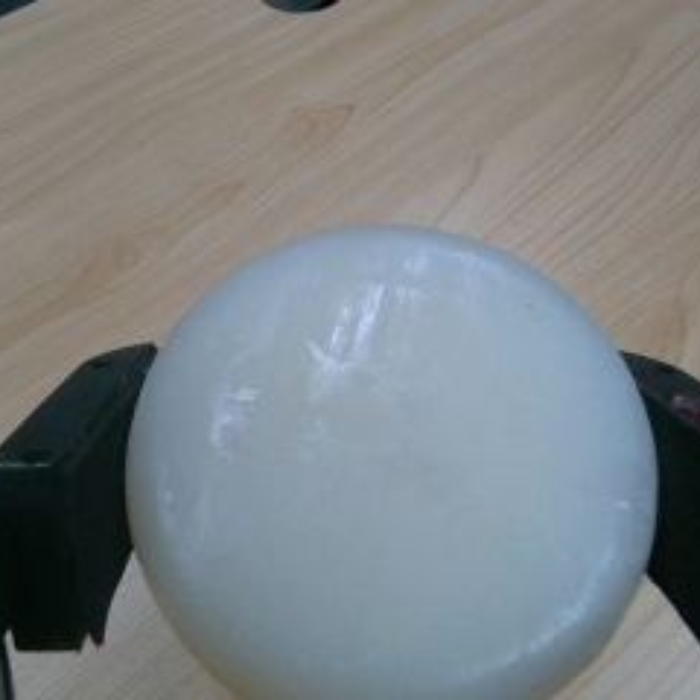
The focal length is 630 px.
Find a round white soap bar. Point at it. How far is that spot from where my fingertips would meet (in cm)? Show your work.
Where the fingertips would meet: pixel (366, 386), depth ≈ 11.2 cm
Round white soap bar: pixel (392, 471), depth ≈ 7.0 cm
Ahead = object depth − fingertip depth = 7.0 − 11.2 = -4.2 cm
Right of the fingertips ≈ -0.1 cm
Down from the fingertips ≈ 0.7 cm
Straight-line distance = √(ahead² + right² + down²) = √((-4.2)² + (-0.1)² + 0.7²) = 4.3 cm
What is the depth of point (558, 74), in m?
0.299
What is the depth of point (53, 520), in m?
0.067
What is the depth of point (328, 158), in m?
0.274
